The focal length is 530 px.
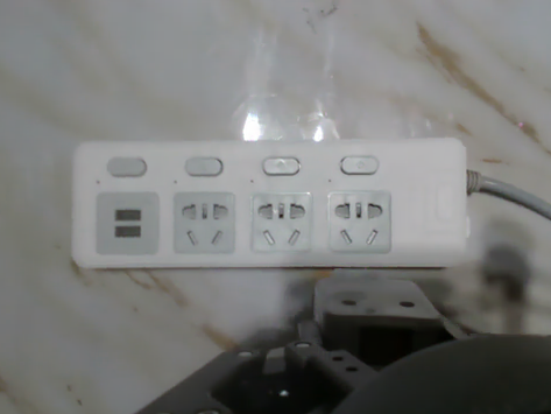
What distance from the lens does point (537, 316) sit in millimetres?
304

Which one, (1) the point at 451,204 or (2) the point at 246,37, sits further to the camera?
(2) the point at 246,37

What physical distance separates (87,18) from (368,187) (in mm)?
199

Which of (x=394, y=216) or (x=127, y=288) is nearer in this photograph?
(x=394, y=216)

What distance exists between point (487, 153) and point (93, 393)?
0.899ft

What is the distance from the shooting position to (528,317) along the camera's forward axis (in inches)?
11.99

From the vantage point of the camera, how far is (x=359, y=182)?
281mm

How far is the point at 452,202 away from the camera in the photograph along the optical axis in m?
0.278

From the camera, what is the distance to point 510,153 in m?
0.307

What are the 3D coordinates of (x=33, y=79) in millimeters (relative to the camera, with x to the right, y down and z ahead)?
(-147, -77, 325)

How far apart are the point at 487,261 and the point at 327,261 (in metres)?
0.098

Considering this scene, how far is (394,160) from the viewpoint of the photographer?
28.0 cm

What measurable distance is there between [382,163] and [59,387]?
232 mm

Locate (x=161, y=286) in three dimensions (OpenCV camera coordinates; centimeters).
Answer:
(-6.9, 4.8, 31.8)

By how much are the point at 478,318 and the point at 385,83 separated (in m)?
0.149

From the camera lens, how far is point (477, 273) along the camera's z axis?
12.07 inches

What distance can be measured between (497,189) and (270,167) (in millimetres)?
131

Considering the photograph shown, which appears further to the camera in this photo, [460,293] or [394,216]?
[460,293]

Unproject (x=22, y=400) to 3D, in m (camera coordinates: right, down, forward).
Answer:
(-0.153, 0.117, 0.321)

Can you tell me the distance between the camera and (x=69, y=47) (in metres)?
0.324

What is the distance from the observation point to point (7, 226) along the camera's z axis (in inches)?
12.75
